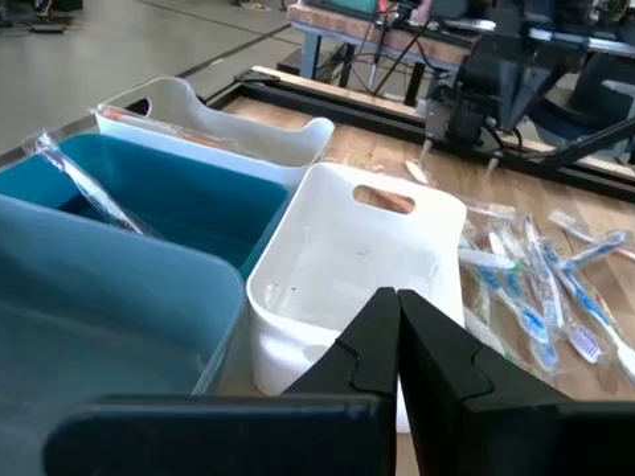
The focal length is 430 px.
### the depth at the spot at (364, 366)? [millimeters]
66 mm

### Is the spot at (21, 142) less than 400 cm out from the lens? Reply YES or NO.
YES

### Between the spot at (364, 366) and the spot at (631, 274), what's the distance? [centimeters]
53.9 cm

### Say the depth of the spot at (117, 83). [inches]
114.1 in

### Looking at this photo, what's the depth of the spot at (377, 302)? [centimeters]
9.5 cm

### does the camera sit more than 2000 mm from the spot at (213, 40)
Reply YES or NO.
YES

